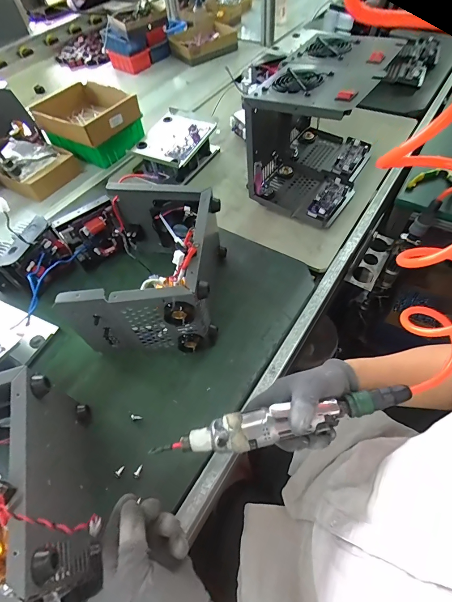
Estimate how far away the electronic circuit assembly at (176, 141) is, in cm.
79.5
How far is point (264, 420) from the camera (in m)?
0.34
